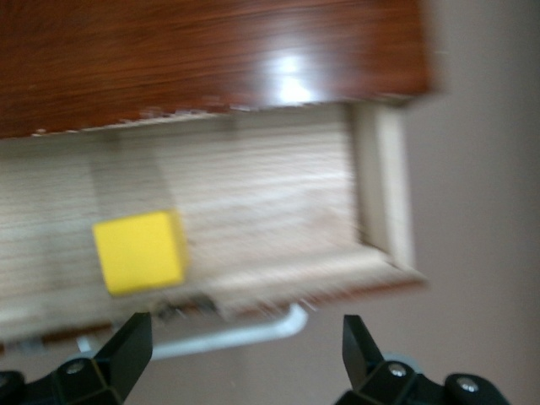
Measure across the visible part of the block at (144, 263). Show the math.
Actual size ≈ 4.9 cm
Opposite edges: (135, 215), (150, 290)
Size in the image = √((150 − 135)² + (290 − 215)²) = 76 px
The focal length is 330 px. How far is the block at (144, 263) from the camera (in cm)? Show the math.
Depth = focal length × actual size ÷ size in the image = 330 × 4.9 ÷ 76 = 21.3 cm
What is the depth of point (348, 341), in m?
0.136
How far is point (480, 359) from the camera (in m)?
0.429
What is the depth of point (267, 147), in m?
0.279
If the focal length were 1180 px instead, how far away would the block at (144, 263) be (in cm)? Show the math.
Depth = focal length × actual size ÷ size in the image = 1180 × 4.9 ÷ 76 = 76.1 cm
